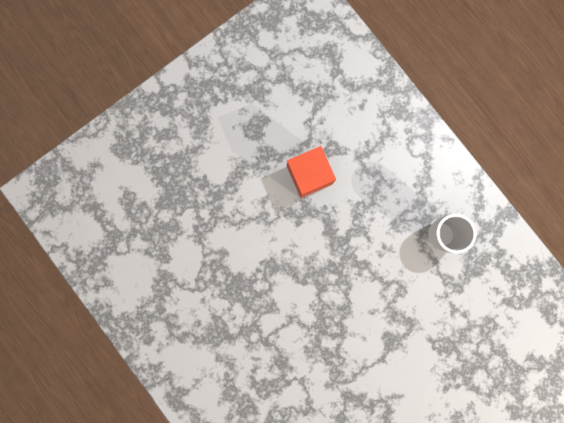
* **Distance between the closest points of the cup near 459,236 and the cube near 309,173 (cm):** 13.8
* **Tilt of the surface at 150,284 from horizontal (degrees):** 0
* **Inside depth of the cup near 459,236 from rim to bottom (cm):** 5.3
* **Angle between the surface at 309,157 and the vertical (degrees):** 90
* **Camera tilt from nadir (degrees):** 4
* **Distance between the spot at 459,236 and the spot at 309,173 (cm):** 21.6
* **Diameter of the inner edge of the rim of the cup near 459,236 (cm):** 4.2
